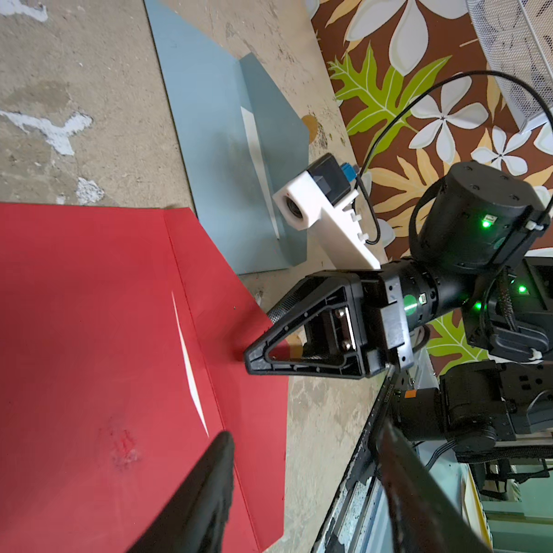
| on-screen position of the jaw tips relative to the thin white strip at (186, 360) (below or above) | below |
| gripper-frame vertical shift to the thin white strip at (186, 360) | down 4.7 centimeters |
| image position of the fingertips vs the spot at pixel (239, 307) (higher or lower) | lower |
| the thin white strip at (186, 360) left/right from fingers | left 7.9 centimeters |
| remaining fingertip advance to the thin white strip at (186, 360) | 8.8 centimeters |
